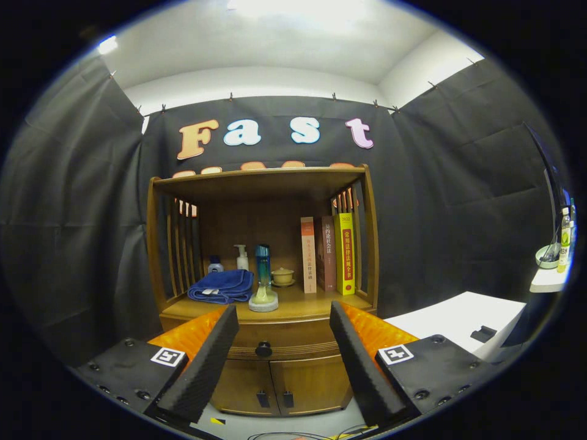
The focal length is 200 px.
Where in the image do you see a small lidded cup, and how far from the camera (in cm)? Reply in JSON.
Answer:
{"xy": [282, 276], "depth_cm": 69.8}

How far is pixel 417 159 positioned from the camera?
124.7 cm

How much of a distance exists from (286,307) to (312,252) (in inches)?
8.49

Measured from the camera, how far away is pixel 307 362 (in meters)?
0.378

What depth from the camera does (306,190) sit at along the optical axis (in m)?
0.668

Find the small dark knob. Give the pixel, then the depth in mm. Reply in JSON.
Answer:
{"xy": [263, 349], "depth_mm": 347}

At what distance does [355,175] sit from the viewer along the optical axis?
521mm

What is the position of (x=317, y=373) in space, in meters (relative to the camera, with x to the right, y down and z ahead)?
(0.074, 0.468, 0.376)

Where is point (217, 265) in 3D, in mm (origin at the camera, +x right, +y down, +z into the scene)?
(-294, 203, 724)

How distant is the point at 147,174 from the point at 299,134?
111.6cm

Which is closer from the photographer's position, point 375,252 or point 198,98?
point 375,252

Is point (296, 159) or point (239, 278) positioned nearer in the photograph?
point (239, 278)

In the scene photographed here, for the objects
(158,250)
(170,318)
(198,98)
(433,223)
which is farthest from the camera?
(198,98)

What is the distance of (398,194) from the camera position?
124.1cm

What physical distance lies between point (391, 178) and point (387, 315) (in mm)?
1079

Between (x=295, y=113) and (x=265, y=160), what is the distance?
0.574m

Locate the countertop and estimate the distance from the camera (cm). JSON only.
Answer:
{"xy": [307, 304], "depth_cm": 50.7}

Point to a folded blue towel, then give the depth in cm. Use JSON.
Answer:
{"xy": [221, 285], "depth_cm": 54.5}

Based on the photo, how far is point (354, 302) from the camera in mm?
484

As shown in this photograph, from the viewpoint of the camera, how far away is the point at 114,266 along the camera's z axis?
0.733 meters

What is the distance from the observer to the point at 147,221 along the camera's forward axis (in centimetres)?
42.8
